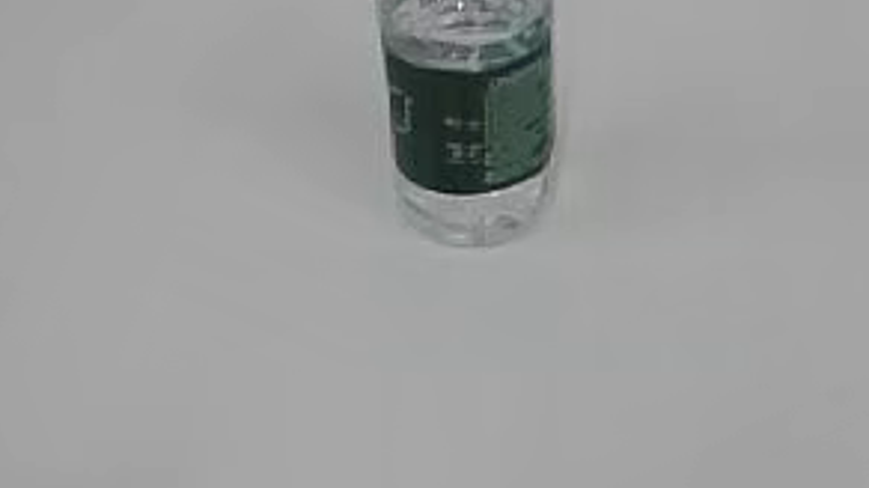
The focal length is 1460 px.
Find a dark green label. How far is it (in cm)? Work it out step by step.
Location: (465, 111)
Edge pixels: (394, 124), (552, 115)
Apparent span = sqrt((552 - 394)**2 + (124 - 115)**2) = 158 px
True span ~ 5.5 cm
Depth = focal length * true span / apparent span = 1460 * 5.5 / 158 = 50.8 cm
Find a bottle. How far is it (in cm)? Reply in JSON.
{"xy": [465, 7], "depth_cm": 47.5}
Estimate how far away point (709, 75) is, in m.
0.620
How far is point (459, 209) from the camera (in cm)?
52.3
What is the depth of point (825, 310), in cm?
51.7
